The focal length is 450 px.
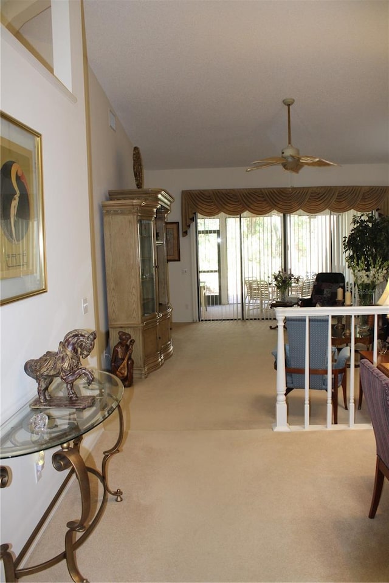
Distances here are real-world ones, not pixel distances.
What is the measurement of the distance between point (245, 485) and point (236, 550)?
0.58 m

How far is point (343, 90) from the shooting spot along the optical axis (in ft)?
17.3

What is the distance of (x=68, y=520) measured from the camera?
2.41m

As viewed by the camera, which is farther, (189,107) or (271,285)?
(271,285)

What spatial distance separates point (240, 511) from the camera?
242 centimetres

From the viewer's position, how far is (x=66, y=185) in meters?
2.84

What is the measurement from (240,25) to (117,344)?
3210 mm

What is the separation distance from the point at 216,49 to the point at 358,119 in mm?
2818

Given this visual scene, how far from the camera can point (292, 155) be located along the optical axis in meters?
5.05

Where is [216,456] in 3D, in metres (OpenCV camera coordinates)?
(0.15, 1.11, 3.05)

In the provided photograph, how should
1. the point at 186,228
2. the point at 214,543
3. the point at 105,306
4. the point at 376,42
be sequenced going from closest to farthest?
1. the point at 214,543
2. the point at 376,42
3. the point at 105,306
4. the point at 186,228

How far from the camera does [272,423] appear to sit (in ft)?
12.0

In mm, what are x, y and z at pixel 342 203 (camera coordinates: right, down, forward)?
(2780, -1656, 8523)

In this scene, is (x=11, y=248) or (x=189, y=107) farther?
(x=189, y=107)

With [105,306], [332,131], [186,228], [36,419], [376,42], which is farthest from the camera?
[186,228]

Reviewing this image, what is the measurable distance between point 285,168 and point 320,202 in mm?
3418

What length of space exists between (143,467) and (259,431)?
95 centimetres

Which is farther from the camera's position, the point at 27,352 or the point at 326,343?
the point at 326,343

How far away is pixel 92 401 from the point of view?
2021 millimetres

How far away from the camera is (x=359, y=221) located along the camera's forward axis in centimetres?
717

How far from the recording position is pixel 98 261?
4.88 meters

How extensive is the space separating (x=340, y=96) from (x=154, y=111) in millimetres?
2309

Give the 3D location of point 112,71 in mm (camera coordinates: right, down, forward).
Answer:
(-869, -2329, 4789)
